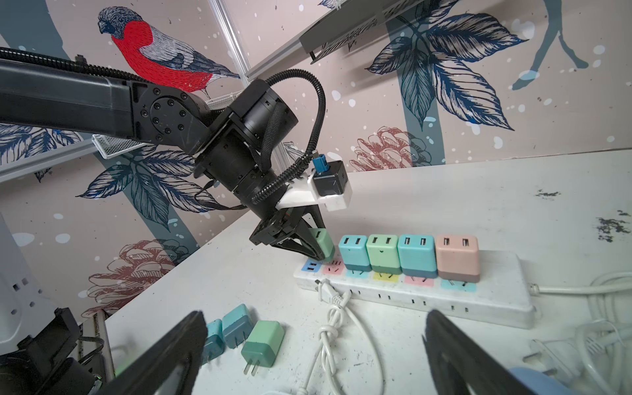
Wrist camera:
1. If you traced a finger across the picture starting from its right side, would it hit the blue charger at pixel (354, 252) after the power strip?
yes
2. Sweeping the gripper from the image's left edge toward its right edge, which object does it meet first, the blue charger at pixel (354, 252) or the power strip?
the blue charger
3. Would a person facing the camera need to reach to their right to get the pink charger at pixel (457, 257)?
no
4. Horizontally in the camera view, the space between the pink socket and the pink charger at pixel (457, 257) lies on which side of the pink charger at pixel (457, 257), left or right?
left
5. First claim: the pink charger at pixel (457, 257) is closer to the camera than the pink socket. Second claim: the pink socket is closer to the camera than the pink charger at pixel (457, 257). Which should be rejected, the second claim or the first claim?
the second claim
